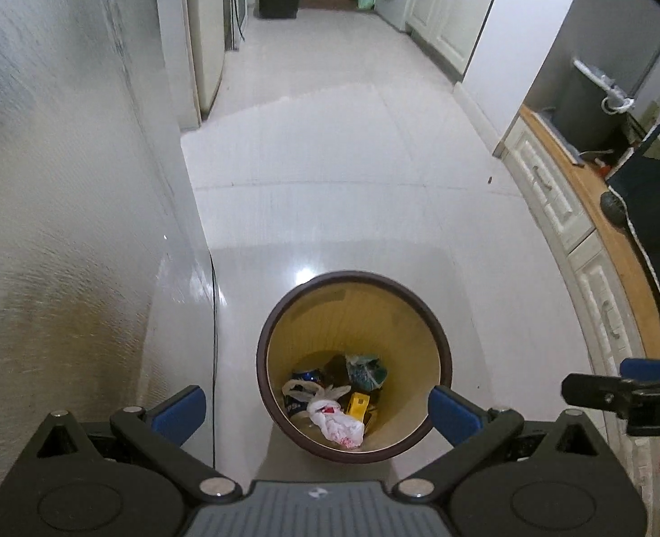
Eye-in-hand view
Looking from the camera, how much further away is the surface at (121, 255) than the surface at (110, 128) in inches?
-> 1.2 inches.
Range to the surface at (214, 217)?
A. 59.7 inches B. 31.4 inches
-> B
hey which is further back, the surface at (279, 522) or the surface at (353, 59)
A. the surface at (353, 59) B. the surface at (279, 522)
-> A
closer to camera: the surface at (570, 371) or the surface at (92, 248)?
A. the surface at (92, 248) B. the surface at (570, 371)
-> A
